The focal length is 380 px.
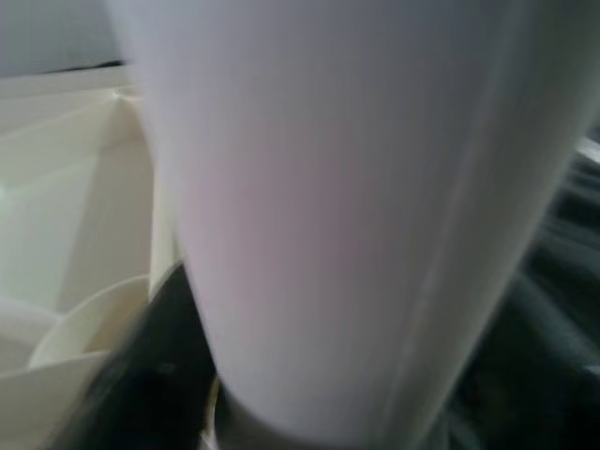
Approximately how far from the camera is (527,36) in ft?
0.14

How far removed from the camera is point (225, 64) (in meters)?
0.05

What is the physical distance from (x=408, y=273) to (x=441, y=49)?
3.0 cm

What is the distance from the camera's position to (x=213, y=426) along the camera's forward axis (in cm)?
6.1

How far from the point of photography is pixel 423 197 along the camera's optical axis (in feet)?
0.16

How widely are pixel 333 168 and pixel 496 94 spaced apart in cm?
2.2

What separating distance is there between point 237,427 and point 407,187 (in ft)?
0.15

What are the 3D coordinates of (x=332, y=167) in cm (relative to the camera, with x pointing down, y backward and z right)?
(-0.7, -5.0, 0.4)

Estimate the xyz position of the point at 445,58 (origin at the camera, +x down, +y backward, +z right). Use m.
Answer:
(-0.019, -0.043, 0.017)

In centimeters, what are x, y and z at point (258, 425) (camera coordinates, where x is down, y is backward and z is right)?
(3.3, -6.1, -0.7)

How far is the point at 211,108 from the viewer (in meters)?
0.05

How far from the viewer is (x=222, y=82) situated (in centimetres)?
5.1

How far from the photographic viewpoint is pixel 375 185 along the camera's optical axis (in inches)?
1.95

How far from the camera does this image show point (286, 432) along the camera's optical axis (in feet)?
0.20

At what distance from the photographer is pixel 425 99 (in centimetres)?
4.5

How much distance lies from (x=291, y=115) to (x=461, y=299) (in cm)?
3.8

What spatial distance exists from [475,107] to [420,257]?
0.069ft

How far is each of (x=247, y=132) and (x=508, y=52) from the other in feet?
0.11
